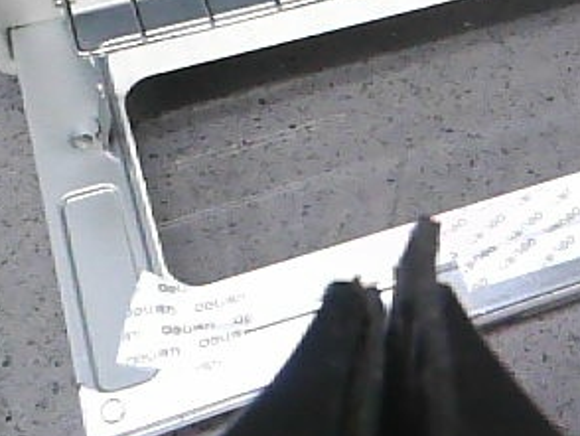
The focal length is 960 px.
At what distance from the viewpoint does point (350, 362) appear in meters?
0.10

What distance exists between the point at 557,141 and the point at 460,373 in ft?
0.99

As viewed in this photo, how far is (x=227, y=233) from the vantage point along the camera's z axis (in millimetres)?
368

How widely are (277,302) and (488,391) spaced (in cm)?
22.2

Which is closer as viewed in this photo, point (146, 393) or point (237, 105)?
point (146, 393)

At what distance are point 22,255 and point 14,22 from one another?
8.5 cm

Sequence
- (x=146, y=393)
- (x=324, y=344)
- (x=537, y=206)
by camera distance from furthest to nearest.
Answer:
(x=537, y=206), (x=146, y=393), (x=324, y=344)

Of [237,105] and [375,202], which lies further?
[237,105]

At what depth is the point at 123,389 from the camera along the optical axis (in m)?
0.30

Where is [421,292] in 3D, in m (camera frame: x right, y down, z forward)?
(0.016, 0.009, 0.117)

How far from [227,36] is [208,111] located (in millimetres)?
42

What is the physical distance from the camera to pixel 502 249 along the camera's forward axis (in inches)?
12.43

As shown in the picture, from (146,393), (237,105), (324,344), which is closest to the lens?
(324,344)

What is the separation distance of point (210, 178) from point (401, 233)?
0.298 feet

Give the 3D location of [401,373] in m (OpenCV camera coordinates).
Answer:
(0.012, 0.017, 0.109)

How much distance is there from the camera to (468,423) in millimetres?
85

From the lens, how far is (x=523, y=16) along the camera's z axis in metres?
0.41

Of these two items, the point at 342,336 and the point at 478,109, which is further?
the point at 478,109

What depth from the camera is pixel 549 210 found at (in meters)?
0.32

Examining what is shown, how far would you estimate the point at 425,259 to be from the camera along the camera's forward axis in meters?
0.13

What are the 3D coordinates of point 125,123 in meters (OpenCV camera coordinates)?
(-0.058, -0.034, 0.350)

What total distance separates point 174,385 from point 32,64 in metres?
0.14

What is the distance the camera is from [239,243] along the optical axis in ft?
1.20
